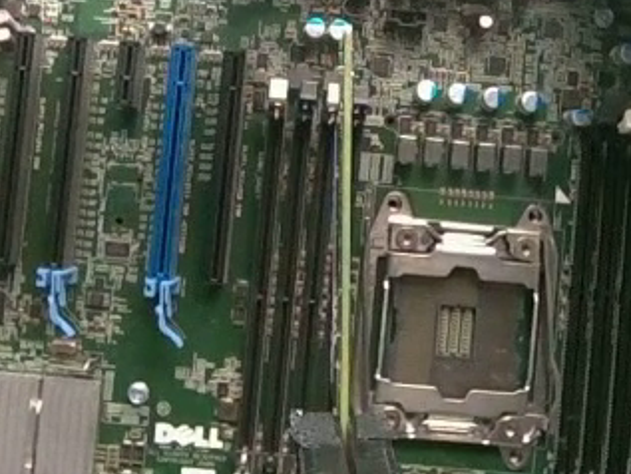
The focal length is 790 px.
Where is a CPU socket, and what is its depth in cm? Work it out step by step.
Location: (454, 329)
Endpoints: (450, 441), (463, 224)
Size in the image = sqrt((463 - 450)^2 + (441 - 224)^2) = 217 px
True size ≈ 8.4 cm
Distance from the camera = focal length * true size / size in the image = 790 * 8.4 / 217 = 30.6 cm
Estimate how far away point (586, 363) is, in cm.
30.6
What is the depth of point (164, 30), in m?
0.312
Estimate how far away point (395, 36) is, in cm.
31.4
